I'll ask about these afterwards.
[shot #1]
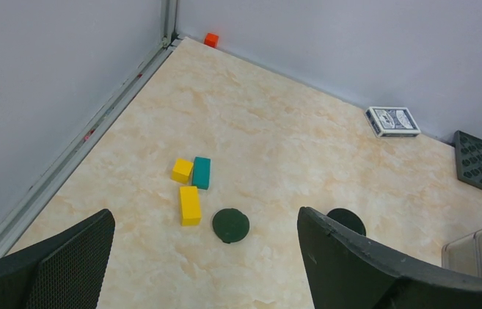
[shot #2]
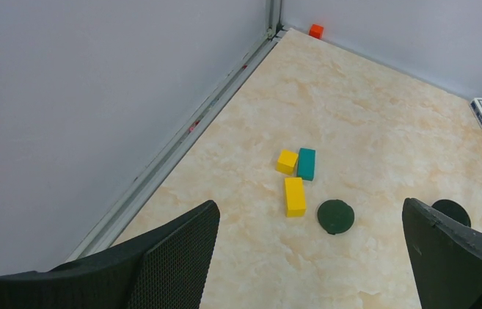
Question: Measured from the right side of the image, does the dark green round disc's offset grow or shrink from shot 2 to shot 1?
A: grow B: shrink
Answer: A

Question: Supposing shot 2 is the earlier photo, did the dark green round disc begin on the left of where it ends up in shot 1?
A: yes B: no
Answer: B

